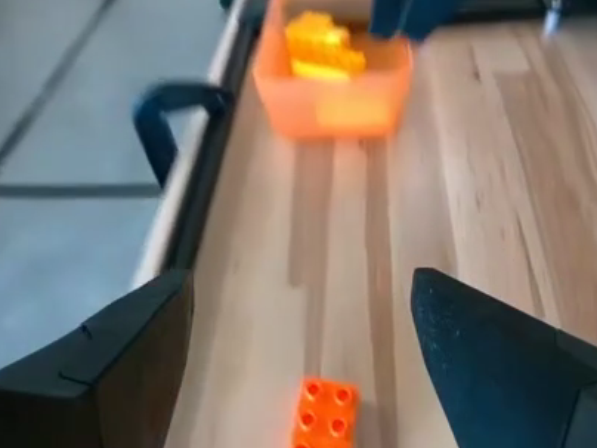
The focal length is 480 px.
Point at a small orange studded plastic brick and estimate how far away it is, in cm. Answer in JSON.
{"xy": [322, 422], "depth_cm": 25.2}
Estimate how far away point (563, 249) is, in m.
0.316
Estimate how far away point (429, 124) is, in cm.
41.6
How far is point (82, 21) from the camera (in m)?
2.813
